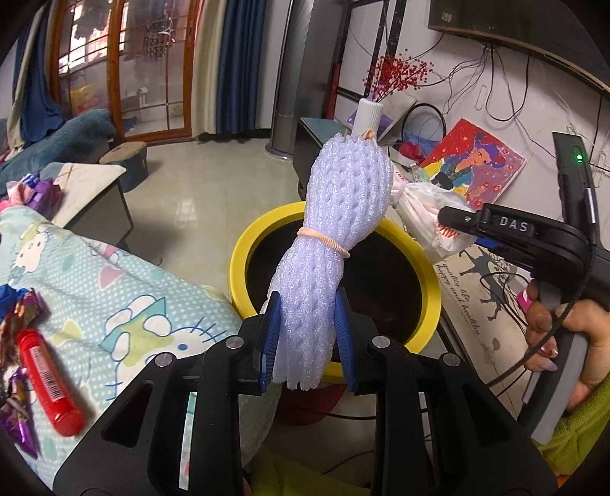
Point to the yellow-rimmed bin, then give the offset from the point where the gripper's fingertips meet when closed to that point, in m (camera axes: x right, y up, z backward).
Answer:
(251, 244), offset (-0.066, 0.033, -0.160)

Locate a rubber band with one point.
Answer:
(324, 241)

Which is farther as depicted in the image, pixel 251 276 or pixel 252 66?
pixel 252 66

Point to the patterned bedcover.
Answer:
(126, 289)

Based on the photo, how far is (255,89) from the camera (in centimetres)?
151.3

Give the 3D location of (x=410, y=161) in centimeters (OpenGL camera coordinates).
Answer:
(38.4, 29.6, -75.4)

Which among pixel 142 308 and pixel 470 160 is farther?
pixel 470 160

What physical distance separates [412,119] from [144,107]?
7.229 ft

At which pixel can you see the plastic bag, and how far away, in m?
(423, 217), 0.196 m

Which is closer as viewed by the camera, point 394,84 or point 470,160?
point 470,160

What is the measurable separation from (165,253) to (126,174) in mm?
682

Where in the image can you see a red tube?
(45, 381)

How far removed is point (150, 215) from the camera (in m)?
1.024

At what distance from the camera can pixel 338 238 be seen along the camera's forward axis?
0.398 feet

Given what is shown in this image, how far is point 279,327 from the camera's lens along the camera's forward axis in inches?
4.23

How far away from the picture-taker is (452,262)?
440mm

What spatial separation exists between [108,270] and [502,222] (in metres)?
0.316

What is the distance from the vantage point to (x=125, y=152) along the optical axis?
1.041 m

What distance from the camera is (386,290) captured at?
14.56 inches

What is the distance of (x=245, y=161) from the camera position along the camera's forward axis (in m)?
1.543

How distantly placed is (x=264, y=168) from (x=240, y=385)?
1.559m

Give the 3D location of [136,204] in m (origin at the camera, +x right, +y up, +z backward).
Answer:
(-0.951, 0.219, -1.071)
